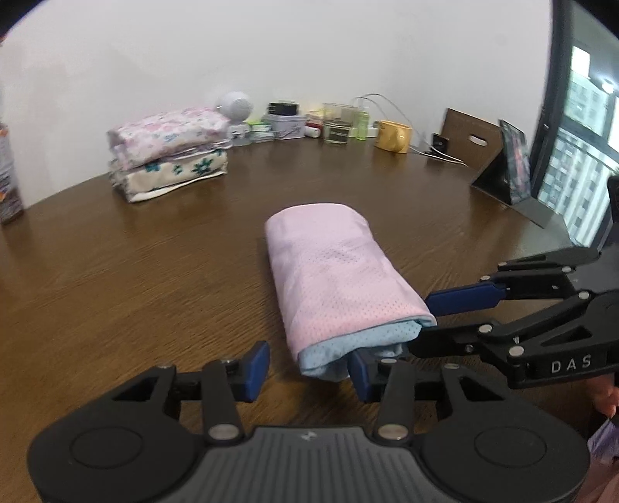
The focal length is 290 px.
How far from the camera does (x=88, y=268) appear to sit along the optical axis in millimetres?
225

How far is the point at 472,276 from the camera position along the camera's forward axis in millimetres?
276

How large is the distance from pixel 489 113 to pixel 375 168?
1124 millimetres

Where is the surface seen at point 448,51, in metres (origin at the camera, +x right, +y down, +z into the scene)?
(0.724, -1.187, 1.006)

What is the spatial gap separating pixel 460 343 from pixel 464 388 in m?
0.055

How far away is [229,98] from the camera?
537 millimetres

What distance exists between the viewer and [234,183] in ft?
1.330

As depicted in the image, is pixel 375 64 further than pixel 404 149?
Yes

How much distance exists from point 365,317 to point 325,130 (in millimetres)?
660

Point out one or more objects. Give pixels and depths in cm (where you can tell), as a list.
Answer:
- propped tablet [510,163]: 48.4 cm
- yellow mug [394,135]: 66.5 cm
- pink mesh garment [332,271]
- brown wooden table [115,271]: 22.7 cm

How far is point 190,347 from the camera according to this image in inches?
6.96

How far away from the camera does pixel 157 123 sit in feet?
1.053

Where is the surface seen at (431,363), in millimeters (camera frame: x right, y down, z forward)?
(86, 59, 184)

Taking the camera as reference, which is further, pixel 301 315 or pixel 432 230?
pixel 432 230

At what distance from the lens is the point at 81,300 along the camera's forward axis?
7.55 inches

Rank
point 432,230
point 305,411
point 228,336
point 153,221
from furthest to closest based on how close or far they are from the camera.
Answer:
point 432,230 > point 153,221 > point 228,336 > point 305,411

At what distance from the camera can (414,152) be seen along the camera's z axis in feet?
2.460

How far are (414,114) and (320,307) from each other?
134.0 cm
